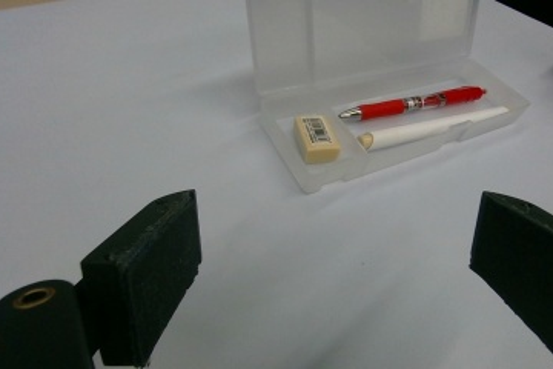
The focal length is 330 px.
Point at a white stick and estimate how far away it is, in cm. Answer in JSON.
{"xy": [380, 139], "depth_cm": 22.9}
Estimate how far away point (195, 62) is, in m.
0.27
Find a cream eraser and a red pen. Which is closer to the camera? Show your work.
Cream eraser: pixel (320, 146), depth ≈ 21.1 cm
Red pen: pixel (466, 94), depth ≈ 28.3 cm
Compare the depths: 21.1 < 28.3
Answer: cream eraser
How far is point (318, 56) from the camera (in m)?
0.23
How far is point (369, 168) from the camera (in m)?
0.22
